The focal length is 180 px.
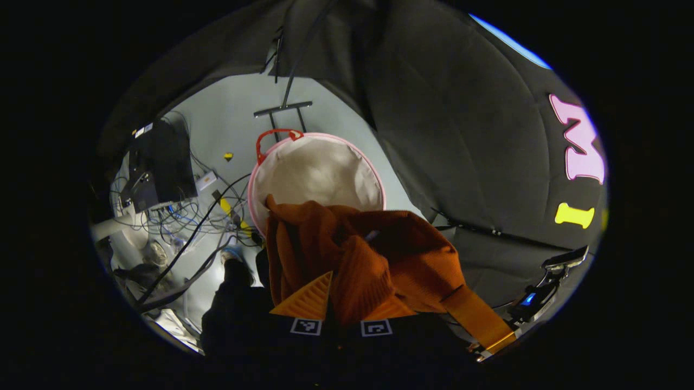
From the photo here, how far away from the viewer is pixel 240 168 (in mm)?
706

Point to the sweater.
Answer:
(368, 260)

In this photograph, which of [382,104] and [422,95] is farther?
[382,104]

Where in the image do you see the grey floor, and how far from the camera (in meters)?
[238,116], 0.642 meters

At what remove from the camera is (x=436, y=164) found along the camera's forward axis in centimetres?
71.3

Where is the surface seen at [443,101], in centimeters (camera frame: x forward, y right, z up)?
(43.9, 33.1, 37.8)

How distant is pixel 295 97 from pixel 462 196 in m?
1.034

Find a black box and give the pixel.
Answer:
(160, 168)

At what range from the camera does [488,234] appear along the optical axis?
749 mm

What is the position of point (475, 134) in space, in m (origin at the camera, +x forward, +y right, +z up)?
(0.444, 0.449, 0.253)

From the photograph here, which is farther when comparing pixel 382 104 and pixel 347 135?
pixel 347 135

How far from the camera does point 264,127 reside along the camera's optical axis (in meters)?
0.714

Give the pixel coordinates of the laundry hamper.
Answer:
(316, 142)

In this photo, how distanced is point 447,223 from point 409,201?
1.072 ft

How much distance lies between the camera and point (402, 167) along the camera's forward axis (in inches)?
37.23

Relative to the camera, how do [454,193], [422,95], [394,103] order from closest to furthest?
[422,95]
[394,103]
[454,193]

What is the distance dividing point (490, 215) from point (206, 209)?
1.412 metres

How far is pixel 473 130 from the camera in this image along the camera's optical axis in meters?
0.439

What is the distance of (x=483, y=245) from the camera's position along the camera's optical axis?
2.485ft

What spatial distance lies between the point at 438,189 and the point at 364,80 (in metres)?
0.721

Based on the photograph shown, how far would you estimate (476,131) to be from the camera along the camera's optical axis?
0.430m
